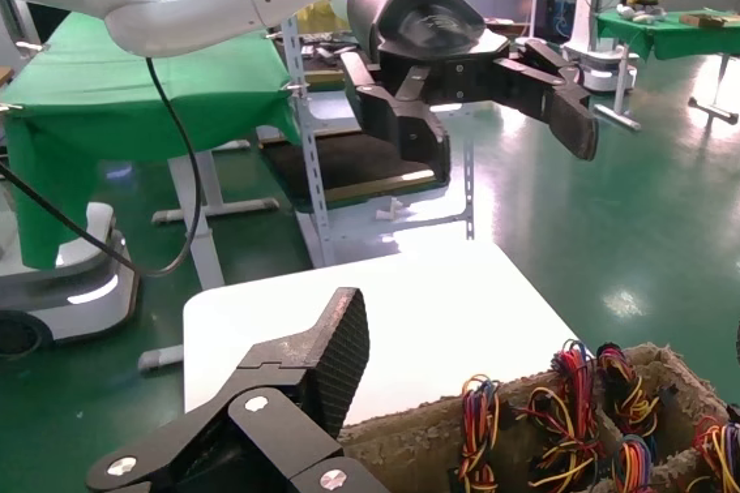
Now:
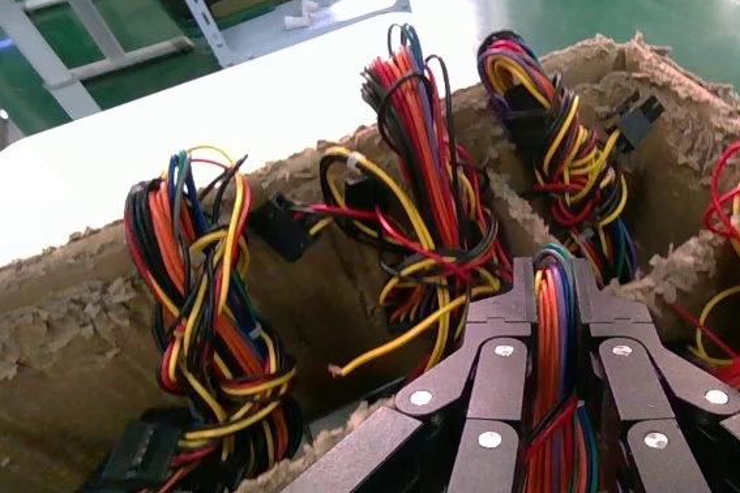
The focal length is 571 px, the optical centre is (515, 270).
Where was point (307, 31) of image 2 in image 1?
[392, 224]
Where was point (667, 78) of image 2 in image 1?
[680, 371]
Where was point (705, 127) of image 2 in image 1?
[696, 398]
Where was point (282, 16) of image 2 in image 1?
[374, 209]
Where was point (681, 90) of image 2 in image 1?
[686, 379]
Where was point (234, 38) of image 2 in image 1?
[333, 219]
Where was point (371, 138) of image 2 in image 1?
[545, 379]
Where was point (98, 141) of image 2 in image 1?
[267, 302]
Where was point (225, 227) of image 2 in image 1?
[492, 412]
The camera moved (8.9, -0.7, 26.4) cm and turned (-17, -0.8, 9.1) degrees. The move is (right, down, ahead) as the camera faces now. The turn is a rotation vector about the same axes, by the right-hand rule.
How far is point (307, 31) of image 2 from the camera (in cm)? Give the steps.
In image 1: (392, 224)
Lens distortion: small
Without the rotation = (392, 224) rotated by (17, 0.8, -9.1) degrees = (372, 67)
Disparity in x = 372 - 307 = 65 px
Pixels from centre = 372 - 515 = -143 px
Depth = (focal length · move right - pixels from centre · move ahead) / disparity = (571 · 8.9 - (-143) · 26.4) / 65 = (5081.9 - (-3775.2)) / 65 = 8857.1 / 65 = 136.3 cm
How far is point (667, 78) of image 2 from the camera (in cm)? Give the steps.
In image 1: (680, 371)
Lens distortion: small
Without the rotation = (680, 371) rotated by (17, 0.8, -9.1) degrees = (689, 173)
Disparity in y = 173 - 78 = 95 px
Pixels from centre = 173 - 270 = -97 px
Depth = (focal length · move down - pixels from centre · move ahead) / disparity = (571 · (-0.7) - (-97) · 26.4) / 95 = (-399.7 - (-2560.8)) / 95 = 2161.1 / 95 = 22.7 cm
